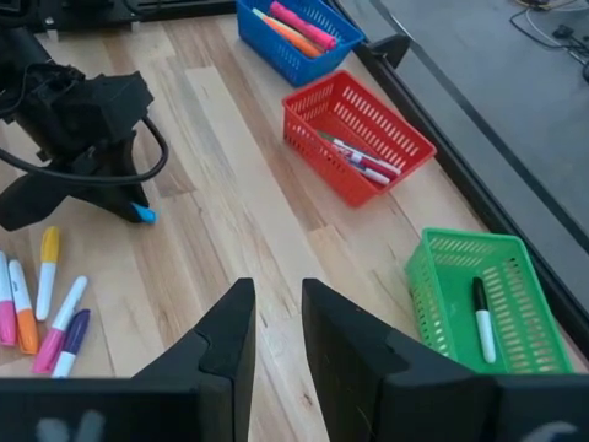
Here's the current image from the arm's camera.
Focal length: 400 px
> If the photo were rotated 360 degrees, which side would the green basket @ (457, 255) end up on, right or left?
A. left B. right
B
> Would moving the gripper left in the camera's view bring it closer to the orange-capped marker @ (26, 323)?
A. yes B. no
A
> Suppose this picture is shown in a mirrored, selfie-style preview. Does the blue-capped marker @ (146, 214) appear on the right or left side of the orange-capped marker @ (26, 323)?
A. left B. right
A
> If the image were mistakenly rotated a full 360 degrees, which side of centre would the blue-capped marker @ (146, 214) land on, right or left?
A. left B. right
A
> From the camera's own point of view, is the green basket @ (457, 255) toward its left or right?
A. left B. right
B
